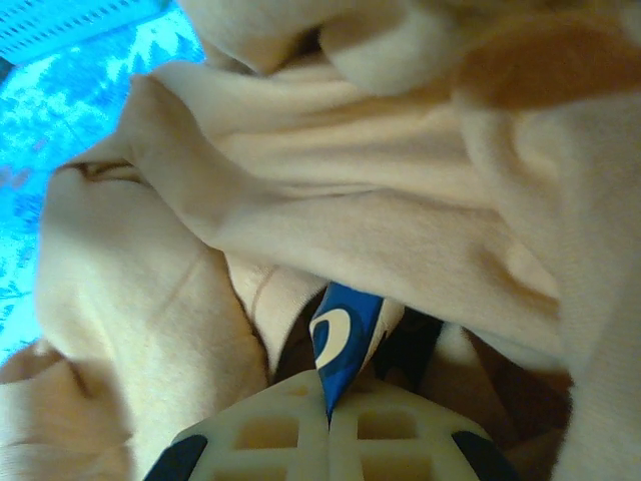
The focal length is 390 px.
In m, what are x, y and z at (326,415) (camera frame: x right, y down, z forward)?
(0.000, 0.031, 0.069)

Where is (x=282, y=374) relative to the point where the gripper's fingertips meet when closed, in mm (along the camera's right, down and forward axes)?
(-13, 5, 25)

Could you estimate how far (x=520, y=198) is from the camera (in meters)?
0.079

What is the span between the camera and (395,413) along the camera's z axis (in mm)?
71

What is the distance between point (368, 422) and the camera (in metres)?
0.070

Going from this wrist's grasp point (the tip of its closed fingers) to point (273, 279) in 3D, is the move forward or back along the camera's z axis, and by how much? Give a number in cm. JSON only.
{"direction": "forward", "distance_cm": 2.5}

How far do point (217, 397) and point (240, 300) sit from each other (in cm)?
3.0

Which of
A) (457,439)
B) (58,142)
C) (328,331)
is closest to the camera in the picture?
(457,439)

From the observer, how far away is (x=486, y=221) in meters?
0.086

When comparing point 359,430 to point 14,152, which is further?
point 14,152

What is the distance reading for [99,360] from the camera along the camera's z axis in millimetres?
129

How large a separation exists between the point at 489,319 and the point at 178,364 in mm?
82

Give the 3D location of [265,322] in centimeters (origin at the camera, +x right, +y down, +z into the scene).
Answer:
(-1.7, 2.4, 11.7)

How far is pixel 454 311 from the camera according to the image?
7.9 cm

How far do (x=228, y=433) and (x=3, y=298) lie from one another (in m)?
0.324

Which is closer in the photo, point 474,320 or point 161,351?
point 474,320

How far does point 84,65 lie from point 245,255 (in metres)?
0.423

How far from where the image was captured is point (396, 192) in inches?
3.76

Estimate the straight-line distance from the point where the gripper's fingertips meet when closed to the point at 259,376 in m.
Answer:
0.029

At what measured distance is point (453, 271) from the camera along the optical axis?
81mm

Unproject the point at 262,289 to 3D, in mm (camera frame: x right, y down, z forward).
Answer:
(-18, 15, 119)

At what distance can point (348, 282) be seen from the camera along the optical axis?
90mm

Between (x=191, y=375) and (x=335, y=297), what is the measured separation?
0.158 ft

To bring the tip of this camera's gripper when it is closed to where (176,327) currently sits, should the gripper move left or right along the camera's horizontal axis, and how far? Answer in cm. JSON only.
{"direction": "left", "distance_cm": 4.4}

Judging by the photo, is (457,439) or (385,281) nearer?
(457,439)

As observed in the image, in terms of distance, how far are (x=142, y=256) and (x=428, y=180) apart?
0.310 feet

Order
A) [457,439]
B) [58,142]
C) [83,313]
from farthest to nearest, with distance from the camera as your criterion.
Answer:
1. [58,142]
2. [83,313]
3. [457,439]
